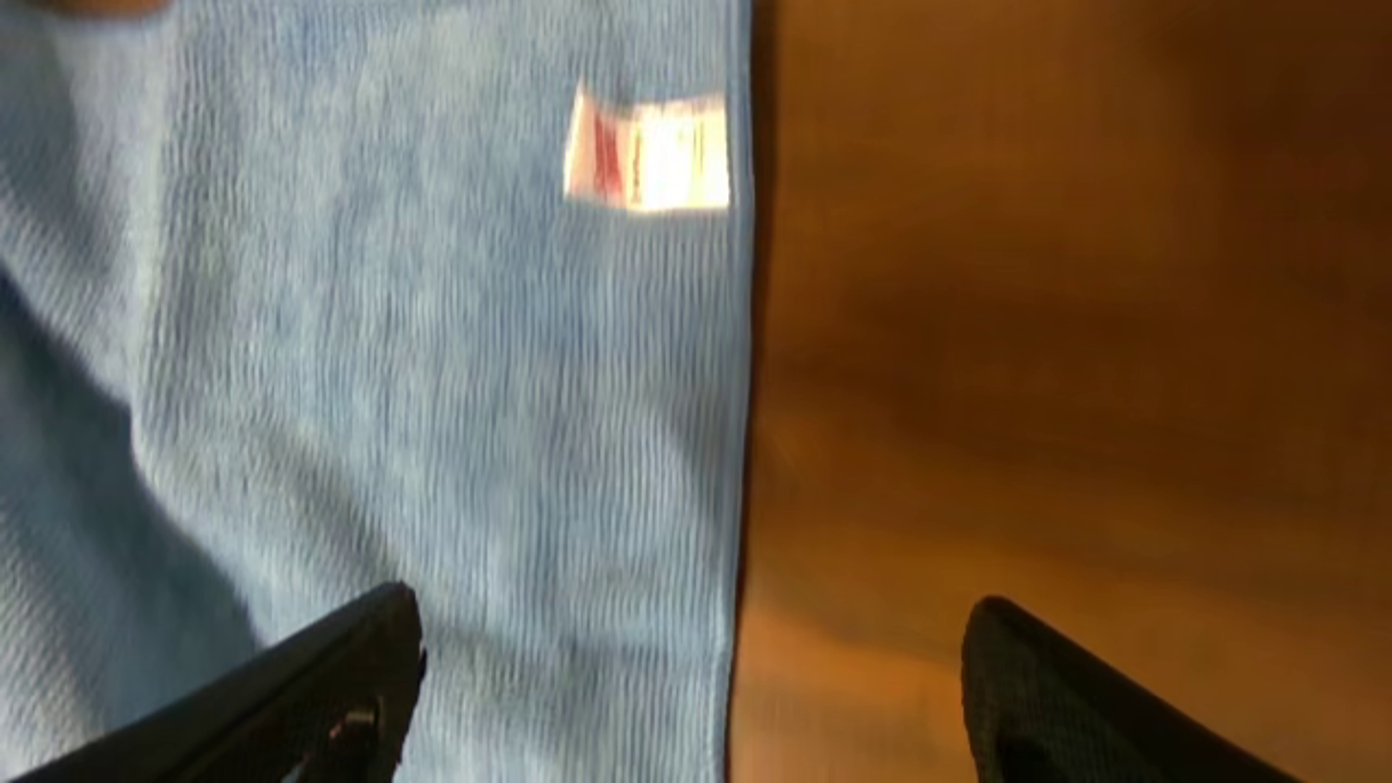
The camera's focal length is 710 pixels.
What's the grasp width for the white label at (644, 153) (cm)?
2.4 centimetres wide.
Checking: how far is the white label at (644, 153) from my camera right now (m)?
Maybe 0.158 metres.
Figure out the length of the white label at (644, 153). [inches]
Best guess, 1.4 inches.
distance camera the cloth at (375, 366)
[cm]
Approximately 16.4 centimetres.
